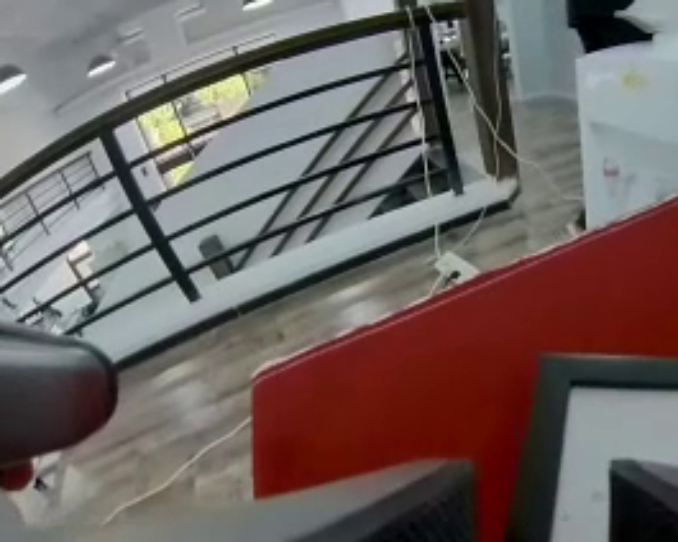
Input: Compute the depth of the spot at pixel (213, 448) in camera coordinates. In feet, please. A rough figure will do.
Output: 5 feet
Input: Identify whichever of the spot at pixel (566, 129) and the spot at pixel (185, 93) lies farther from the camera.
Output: the spot at pixel (566, 129)
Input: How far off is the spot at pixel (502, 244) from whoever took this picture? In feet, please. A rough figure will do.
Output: 5 feet
